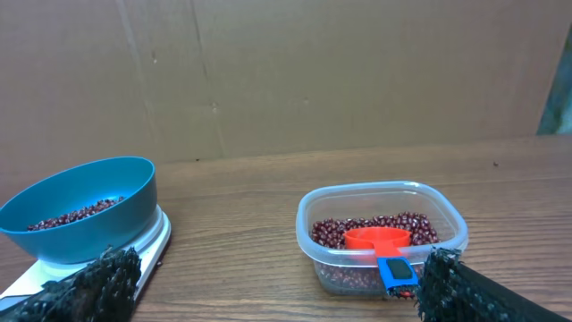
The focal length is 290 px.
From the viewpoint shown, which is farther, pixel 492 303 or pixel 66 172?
pixel 66 172

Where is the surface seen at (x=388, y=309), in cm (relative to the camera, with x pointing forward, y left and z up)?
(28.1, -10.2, -14.5)

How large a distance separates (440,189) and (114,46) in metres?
0.645

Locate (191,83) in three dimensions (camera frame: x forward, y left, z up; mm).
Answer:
(586, 186, 154)

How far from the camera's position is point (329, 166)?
22.21 inches

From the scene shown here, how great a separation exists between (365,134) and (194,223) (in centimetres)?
38.2

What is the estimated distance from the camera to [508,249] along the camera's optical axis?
13.00 inches

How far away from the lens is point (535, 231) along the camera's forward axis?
35.2cm

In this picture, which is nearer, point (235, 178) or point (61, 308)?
point (61, 308)

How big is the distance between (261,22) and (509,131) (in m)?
0.544

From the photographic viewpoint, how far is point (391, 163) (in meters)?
0.549

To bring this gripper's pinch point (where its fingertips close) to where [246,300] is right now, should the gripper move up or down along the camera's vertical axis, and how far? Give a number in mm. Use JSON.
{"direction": "down", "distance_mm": 115}

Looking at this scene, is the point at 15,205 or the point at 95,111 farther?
the point at 95,111

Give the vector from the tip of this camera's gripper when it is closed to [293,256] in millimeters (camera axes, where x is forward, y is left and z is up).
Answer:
(262, -12, -84)

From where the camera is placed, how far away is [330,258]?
25.4 cm

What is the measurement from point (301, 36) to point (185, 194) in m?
0.360

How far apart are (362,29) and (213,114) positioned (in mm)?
337

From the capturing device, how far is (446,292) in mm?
82

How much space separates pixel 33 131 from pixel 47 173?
10.2 centimetres

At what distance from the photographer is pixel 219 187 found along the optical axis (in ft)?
1.755

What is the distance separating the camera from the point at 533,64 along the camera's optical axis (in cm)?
53.4

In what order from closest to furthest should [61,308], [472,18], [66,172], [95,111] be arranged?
[61,308] < [66,172] < [472,18] < [95,111]

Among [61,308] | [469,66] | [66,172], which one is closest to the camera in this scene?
[61,308]

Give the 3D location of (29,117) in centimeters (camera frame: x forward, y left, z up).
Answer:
(64.2, 56.7, 9.4)

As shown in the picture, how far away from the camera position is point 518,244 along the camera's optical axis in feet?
1.101

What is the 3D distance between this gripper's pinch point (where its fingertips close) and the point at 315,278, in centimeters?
25.1

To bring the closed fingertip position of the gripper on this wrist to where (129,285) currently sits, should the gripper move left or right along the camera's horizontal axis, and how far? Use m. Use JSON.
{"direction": "left", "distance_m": 0.047}
